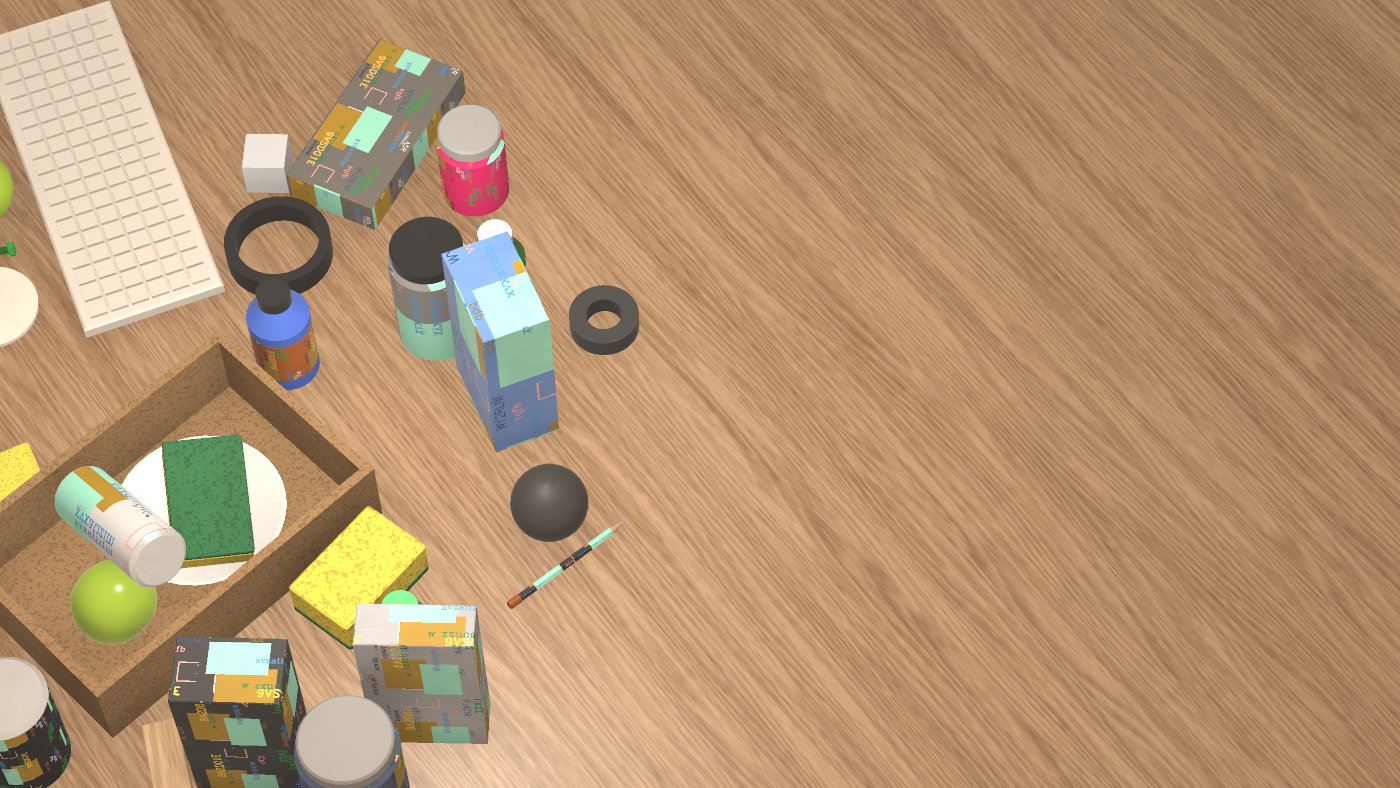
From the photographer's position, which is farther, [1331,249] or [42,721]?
[1331,249]

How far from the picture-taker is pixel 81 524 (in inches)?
99.45

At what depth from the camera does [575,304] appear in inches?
107.07

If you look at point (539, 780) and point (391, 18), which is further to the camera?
point (391, 18)

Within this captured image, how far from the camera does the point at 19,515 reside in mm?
2569

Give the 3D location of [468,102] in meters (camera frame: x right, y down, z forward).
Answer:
(-0.218, -0.274, 2.865)

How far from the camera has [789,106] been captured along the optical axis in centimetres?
286.0

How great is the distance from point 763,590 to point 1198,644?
0.368 meters

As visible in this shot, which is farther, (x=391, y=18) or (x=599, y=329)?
(x=391, y=18)

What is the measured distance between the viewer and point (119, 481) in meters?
2.643

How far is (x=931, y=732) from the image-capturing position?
251.4cm

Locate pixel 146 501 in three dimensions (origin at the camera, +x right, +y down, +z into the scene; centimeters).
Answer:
(-47.5, 9.2, 261.6)

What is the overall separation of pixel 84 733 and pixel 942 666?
714 millimetres

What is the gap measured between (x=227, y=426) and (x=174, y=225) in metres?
0.216

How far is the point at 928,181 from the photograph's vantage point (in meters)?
2.813

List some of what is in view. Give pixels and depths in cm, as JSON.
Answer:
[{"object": "jar", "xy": [349, 746], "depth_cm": 237.2}]

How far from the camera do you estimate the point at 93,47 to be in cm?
288.1

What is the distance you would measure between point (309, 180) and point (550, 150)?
0.227 metres
